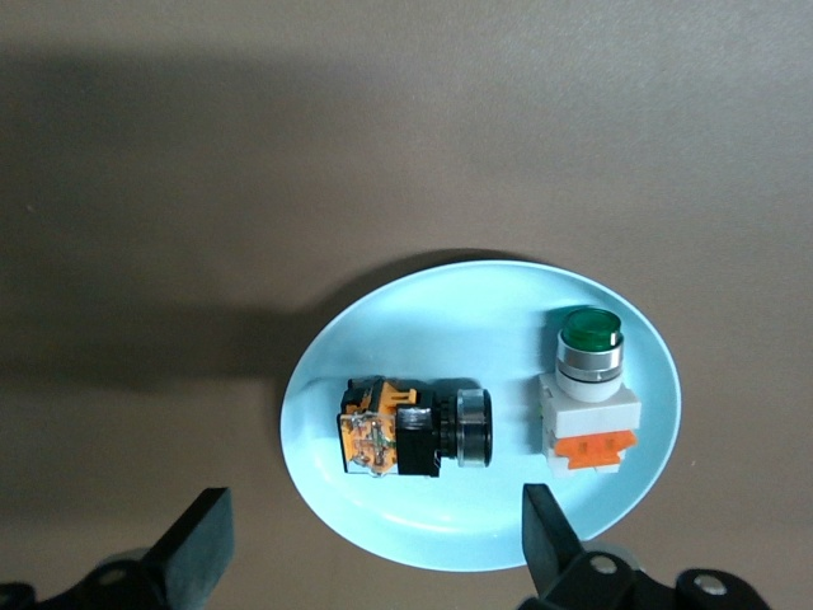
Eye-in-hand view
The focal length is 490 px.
To point right at the blue plate @ (x=480, y=320), the image-frame shift for the gripper is up.
From the hand's current position, the blue plate @ (x=480, y=320) is to the right.
The approach-axis offset between the TCP and the blue plate @ (x=480, y=320) is 57 millimeters.
